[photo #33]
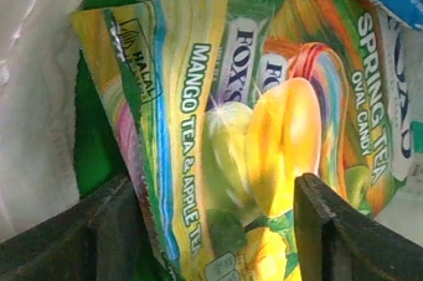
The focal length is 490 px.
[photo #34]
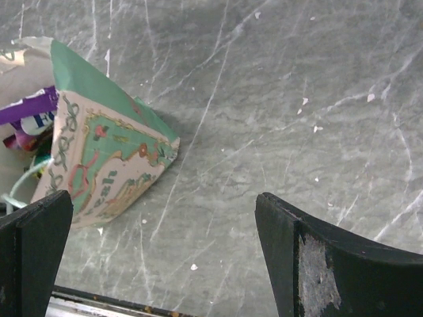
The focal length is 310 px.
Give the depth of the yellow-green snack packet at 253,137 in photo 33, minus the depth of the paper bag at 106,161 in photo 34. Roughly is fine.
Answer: -195 millimetres
